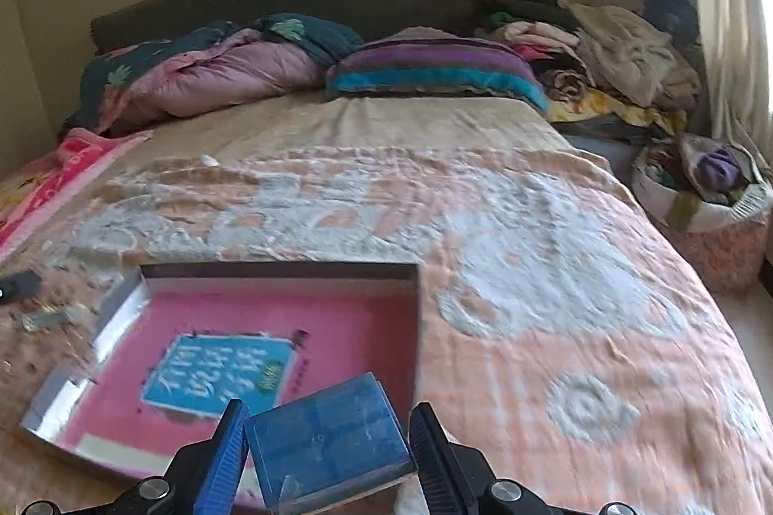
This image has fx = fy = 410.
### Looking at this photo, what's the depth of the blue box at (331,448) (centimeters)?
around 10.5 centimeters

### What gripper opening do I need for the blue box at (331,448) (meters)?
around 0.041 meters

